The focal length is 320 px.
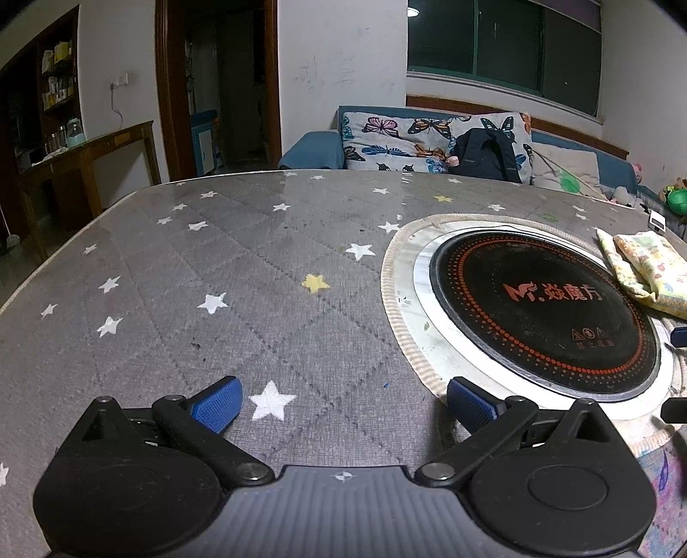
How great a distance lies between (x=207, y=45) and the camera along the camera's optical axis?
290.2 cm

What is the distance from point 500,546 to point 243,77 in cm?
437.4

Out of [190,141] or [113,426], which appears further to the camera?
[190,141]

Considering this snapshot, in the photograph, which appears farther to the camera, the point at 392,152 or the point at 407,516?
the point at 392,152

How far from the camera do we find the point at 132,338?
19.4cm

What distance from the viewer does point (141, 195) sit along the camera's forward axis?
0.505m

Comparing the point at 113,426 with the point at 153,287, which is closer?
the point at 113,426

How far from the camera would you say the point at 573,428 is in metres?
0.073

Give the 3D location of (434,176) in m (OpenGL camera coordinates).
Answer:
(0.153, 0.219, -0.504)

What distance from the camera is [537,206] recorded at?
1.330ft

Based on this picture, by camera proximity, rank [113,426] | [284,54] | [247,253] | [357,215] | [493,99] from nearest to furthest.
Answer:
[113,426], [247,253], [357,215], [284,54], [493,99]

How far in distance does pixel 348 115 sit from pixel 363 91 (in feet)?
0.870

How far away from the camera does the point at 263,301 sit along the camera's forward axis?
0.747 feet

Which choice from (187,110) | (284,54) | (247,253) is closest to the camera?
(247,253)

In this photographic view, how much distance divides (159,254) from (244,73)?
4081 mm

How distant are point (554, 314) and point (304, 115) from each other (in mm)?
2120

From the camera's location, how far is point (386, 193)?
0.420 metres

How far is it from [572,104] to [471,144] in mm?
2050

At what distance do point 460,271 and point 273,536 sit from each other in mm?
248

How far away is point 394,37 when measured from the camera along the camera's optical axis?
4.842ft

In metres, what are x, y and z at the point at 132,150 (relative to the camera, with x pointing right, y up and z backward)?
(-1.622, 1.201, -1.920)

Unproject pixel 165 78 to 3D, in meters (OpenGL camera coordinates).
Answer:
(-1.266, 1.622, -1.632)

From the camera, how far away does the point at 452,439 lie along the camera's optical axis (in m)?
0.139
